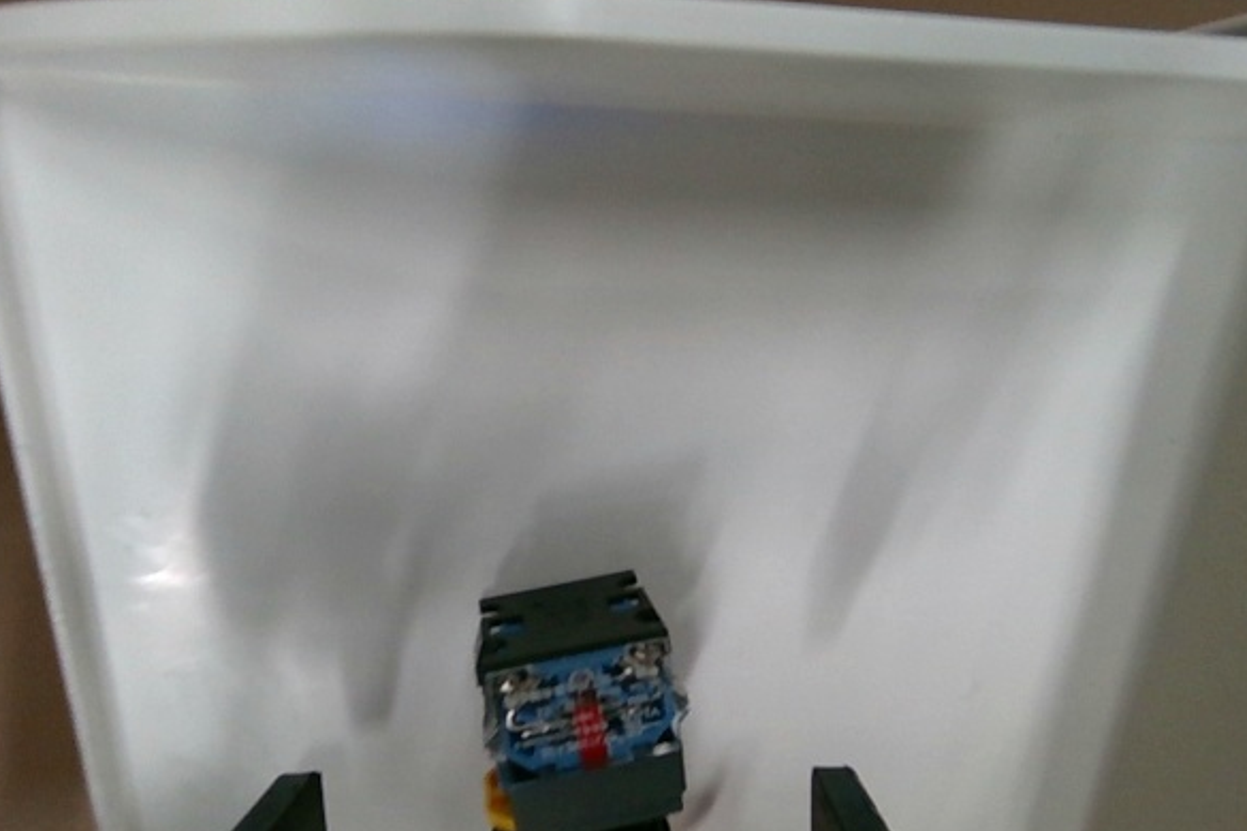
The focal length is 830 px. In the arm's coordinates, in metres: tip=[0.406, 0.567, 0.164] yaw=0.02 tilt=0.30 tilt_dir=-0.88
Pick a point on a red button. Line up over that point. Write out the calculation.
Red button: at (592, 757)
Going straight down, the gripper lands at: (569, 784)
Gap right in the image ~ 0.003 m
Gap up in the image ~ 0.016 m
Image right, in the arm's axes = (cos(yaw), sin(yaw)) = (cos(0.02), sin(0.02)) = (1.000, 0.020)
Image up, in the arm's axes = (-sin(yaw), cos(yaw)) = (-0.020, 1.000)
Move = gap right * image right + gap up * image up = 0.003 * (1.000, 0.020) + 0.016 * (-0.020, 1.000) = (0.003, 0.016) m
New position = tip + move = (0.406, 0.567) + (0.003, 0.016) = (0.409, 0.583) m
Length of the move = sqrt(0.003**2 + 0.016**2) = 0.016 m
Lined up before the move (within 0.02 m)? 0.016 < 0.02, so yes
